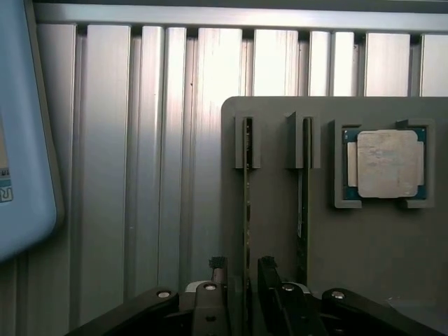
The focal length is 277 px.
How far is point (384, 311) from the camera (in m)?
0.090
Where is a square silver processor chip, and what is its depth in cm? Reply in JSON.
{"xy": [386, 164], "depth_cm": 17.4}
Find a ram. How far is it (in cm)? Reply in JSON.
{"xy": [246, 210], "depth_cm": 16.9}
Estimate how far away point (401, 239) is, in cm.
18.7
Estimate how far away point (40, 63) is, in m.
0.195
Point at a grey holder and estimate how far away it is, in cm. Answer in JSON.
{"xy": [273, 210], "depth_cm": 18.8}
